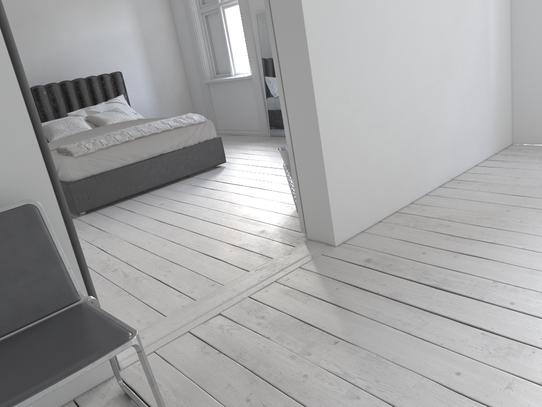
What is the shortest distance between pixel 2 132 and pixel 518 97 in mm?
3768

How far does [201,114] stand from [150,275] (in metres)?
5.11

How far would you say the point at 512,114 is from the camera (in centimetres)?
392

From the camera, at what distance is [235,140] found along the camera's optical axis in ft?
21.2

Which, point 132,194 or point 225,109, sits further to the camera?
point 225,109

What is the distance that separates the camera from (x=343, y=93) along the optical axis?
2537 mm

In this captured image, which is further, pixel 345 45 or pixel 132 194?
pixel 132 194

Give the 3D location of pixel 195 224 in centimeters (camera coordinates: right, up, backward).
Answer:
(-56, -17, -344)

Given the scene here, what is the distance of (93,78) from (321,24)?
14.8 feet

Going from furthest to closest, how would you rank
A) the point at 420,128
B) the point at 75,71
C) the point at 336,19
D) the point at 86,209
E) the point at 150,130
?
the point at 75,71
the point at 150,130
the point at 86,209
the point at 420,128
the point at 336,19

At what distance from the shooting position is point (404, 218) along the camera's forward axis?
2878mm

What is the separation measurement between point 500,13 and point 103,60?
5117 mm

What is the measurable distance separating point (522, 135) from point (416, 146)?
4.73ft

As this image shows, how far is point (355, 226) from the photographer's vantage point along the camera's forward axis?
9.03 feet

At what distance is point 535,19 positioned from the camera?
11.7 feet

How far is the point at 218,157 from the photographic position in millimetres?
5009

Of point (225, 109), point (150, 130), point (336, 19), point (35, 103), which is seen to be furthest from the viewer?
point (225, 109)

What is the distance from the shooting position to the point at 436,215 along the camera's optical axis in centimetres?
283

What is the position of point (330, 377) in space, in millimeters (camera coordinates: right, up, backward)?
(208, -612, -1637)

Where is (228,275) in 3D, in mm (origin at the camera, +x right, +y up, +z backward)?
(-228, -400, -2541)

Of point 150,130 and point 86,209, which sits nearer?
point 86,209

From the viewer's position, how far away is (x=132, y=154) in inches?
171

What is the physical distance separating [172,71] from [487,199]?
5.60 m
